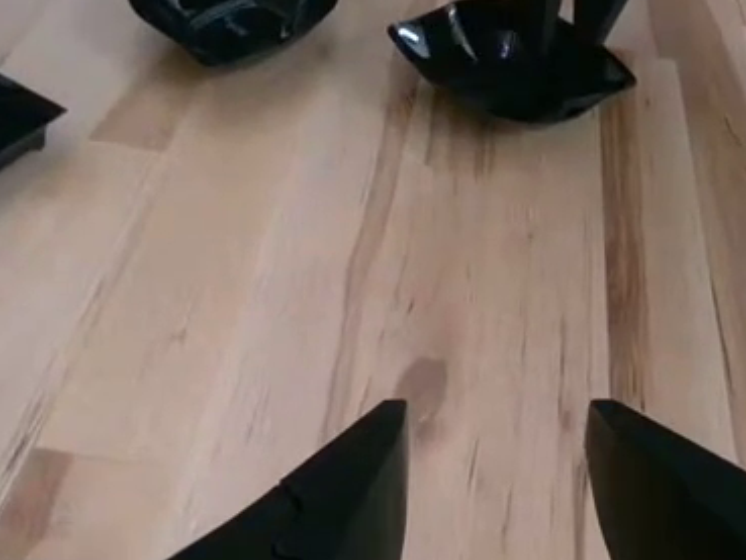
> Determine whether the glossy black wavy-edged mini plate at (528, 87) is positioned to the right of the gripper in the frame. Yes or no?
Yes
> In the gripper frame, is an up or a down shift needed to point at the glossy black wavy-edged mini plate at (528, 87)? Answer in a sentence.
In the gripper's own frame, the vertical direction toward the glossy black wavy-edged mini plate at (528, 87) is up.
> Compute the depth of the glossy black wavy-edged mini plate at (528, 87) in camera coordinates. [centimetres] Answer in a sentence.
From the look of it, the glossy black wavy-edged mini plate at (528, 87) is 29.4 centimeters from the camera.
